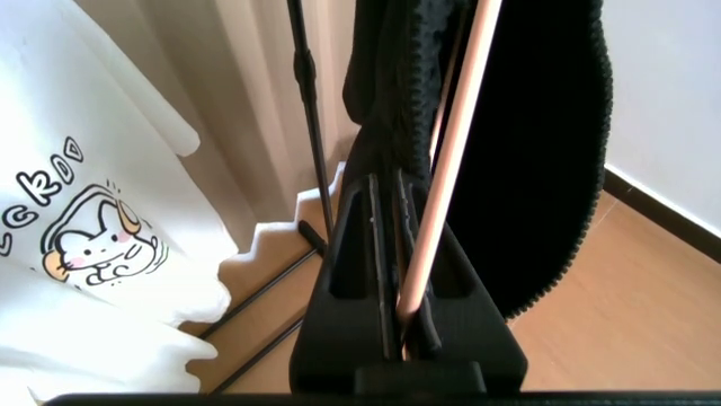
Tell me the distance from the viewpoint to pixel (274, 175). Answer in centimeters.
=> 112.5
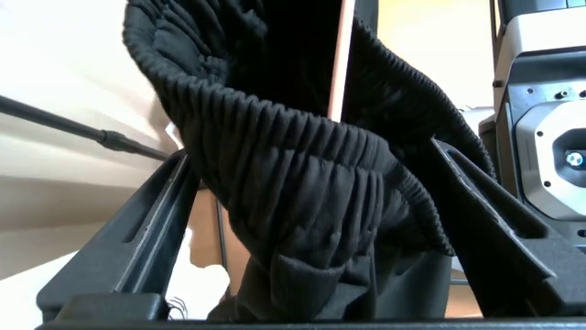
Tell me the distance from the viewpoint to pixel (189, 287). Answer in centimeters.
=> 74.8
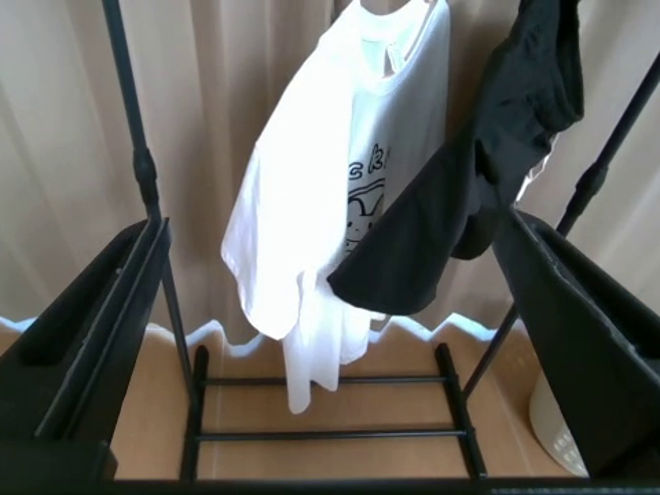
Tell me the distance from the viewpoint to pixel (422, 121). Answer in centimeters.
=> 72.2
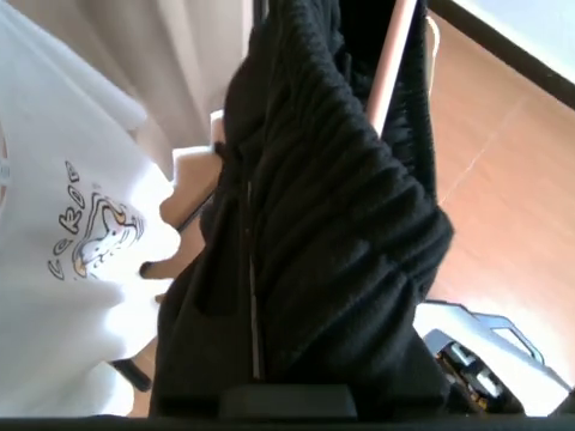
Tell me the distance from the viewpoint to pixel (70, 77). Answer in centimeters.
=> 49.4
